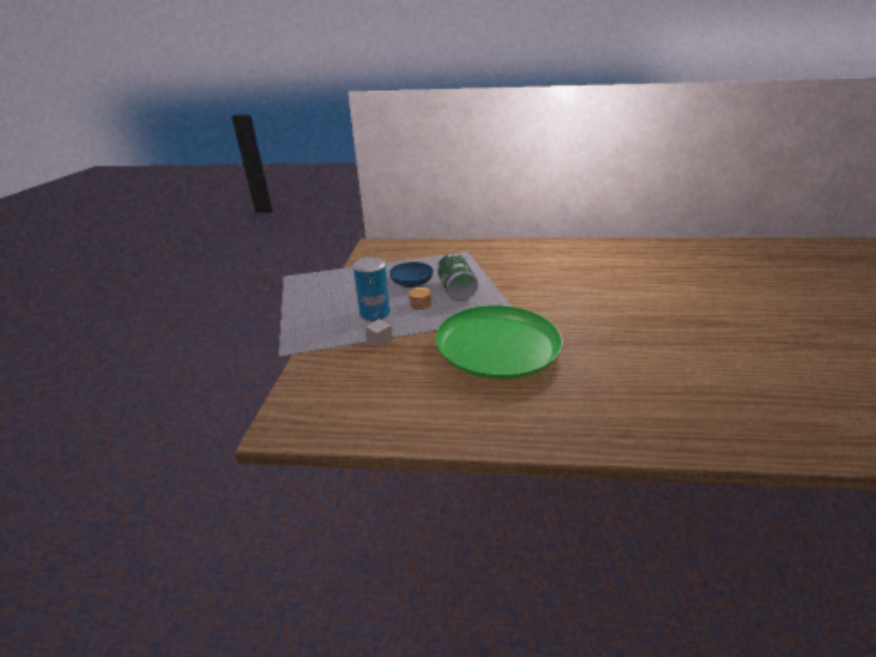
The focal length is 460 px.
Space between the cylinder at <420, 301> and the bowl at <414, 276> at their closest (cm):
3.4
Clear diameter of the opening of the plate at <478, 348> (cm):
23.2
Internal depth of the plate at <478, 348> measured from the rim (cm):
2.0
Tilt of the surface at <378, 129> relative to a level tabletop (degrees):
90
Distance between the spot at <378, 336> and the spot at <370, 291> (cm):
10.8
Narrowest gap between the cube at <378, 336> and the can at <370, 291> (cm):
5.0
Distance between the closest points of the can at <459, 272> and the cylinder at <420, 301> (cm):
3.4
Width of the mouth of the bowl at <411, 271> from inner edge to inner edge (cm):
10.3
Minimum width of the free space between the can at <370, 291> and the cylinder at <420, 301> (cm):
4.8
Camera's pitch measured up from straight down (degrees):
58
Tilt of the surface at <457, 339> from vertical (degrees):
89
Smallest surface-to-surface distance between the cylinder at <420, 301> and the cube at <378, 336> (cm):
11.7
